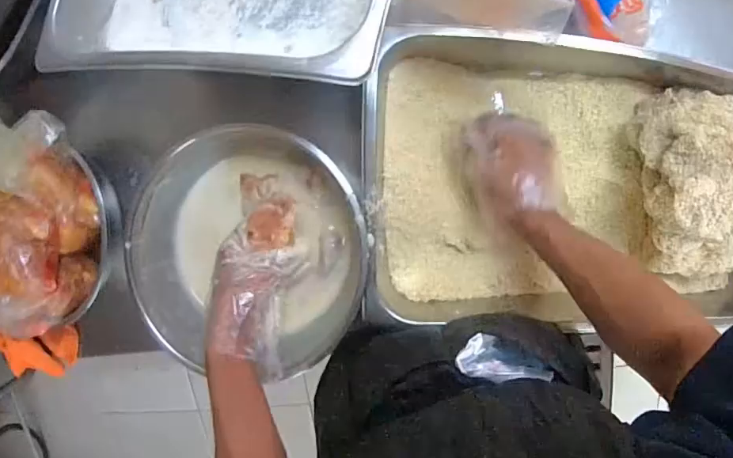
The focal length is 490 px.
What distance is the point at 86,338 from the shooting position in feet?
6.531

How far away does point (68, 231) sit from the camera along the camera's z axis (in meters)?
0.510

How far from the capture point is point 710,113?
0.439 m

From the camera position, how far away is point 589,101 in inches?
21.61

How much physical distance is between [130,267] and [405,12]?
41.6 cm

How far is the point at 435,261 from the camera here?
0.561m

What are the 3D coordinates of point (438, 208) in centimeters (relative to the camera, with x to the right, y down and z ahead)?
(8.1, -2.3, 55.2)

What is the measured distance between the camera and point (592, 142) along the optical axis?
55.8 cm

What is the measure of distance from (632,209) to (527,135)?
180 mm

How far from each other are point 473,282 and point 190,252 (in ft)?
1.147

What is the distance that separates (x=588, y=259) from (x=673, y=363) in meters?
0.121

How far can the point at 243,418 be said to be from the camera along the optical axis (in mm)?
414

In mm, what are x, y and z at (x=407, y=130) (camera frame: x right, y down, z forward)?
(44, -110, 535)

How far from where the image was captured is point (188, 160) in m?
0.550

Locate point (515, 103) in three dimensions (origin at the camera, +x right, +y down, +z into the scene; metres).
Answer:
(0.180, -0.161, 0.575)

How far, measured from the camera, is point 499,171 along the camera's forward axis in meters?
0.499
